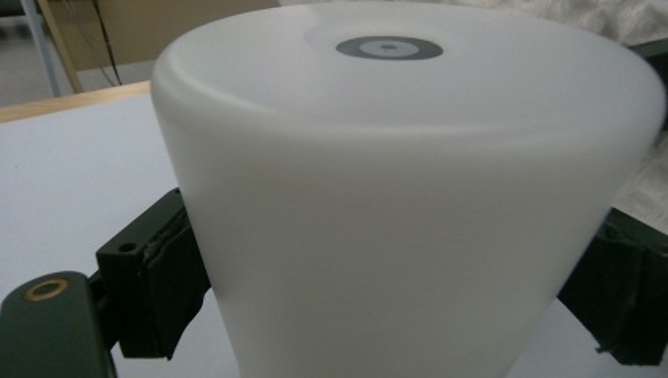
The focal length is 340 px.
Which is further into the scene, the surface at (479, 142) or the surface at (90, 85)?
surface at (90, 85)
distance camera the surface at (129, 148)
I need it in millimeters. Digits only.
280
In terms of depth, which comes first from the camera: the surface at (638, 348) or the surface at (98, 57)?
surface at (638, 348)
